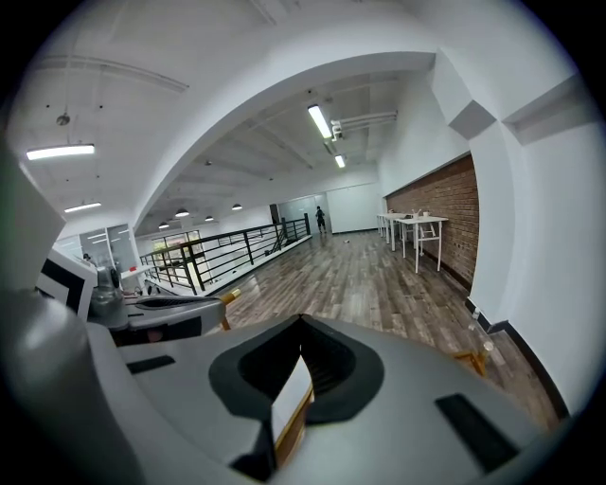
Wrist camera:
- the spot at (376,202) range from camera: 16.5 feet
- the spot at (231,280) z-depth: 8.8 feet
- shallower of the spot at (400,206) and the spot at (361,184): The spot at (400,206)
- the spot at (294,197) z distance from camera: 18.0 feet
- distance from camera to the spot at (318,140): 11.8 feet
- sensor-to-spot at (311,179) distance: 17.4 feet
